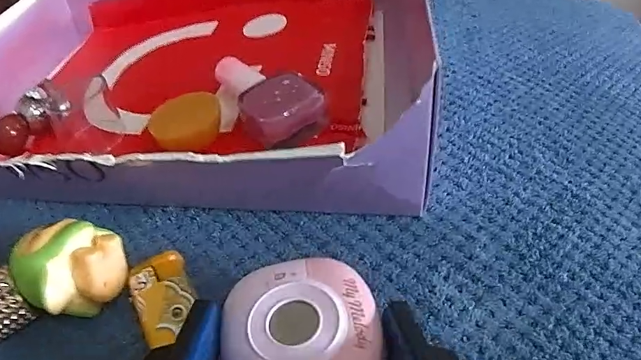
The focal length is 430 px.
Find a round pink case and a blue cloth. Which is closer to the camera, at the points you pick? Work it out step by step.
Round pink case: pixel (299, 331), depth ≈ 10.8 cm
Blue cloth: pixel (602, 246), depth ≈ 14.3 cm
Comparison: 10.8 < 14.3
Closer: round pink case
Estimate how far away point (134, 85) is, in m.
0.271
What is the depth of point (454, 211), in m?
0.167
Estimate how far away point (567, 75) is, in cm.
22.7
